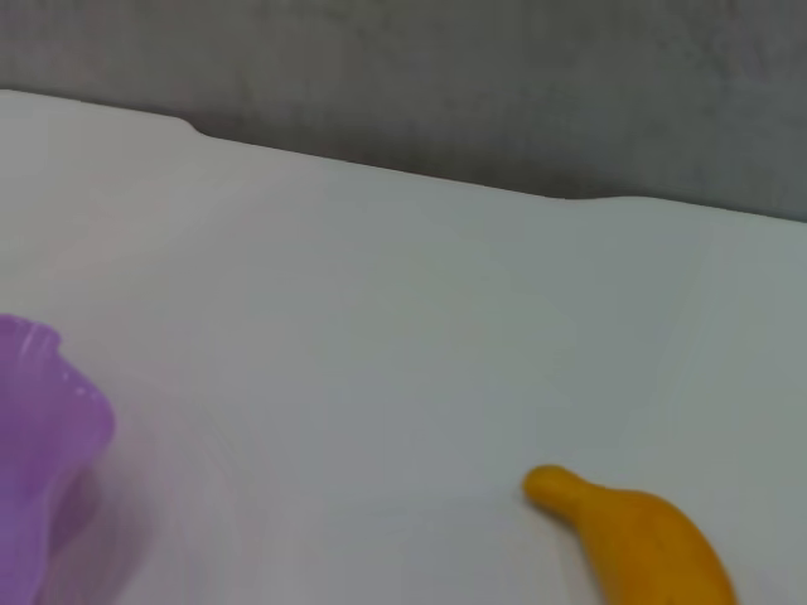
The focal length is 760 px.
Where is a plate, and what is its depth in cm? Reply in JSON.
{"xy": [44, 427], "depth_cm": 29.9}
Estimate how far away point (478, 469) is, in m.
0.324
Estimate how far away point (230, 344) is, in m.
0.404
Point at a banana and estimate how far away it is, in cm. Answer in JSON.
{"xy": [637, 536], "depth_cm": 26.0}
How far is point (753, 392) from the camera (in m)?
0.361
